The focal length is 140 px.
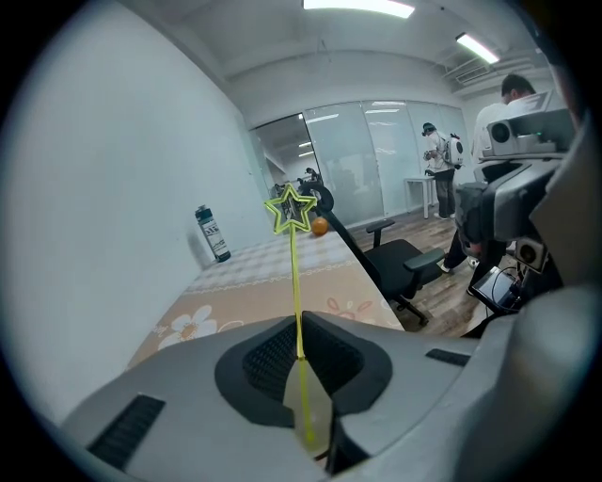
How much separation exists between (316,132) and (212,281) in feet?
9.236

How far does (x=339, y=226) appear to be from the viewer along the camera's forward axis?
0.626 m

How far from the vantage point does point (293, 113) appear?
6.524 ft

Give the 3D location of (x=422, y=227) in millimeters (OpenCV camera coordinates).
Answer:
(2278, -275, 2174)

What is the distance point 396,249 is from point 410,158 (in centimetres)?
266.2

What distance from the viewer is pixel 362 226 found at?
285.0 centimetres

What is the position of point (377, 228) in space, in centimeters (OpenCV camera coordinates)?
(69.4, -12.5, 119.3)

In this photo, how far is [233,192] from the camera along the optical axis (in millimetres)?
1084

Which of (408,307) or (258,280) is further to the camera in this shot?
(408,307)

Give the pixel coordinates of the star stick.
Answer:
(292, 209)

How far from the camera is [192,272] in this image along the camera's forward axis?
20.09 inches

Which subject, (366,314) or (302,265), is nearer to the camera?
(366,314)

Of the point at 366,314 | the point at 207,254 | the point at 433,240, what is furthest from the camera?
the point at 433,240

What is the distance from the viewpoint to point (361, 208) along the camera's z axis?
108.01 inches

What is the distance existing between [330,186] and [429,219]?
2190 mm

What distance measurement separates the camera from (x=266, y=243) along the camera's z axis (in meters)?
0.647

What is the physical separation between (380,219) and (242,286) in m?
3.183

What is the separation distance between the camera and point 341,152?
233.2 cm
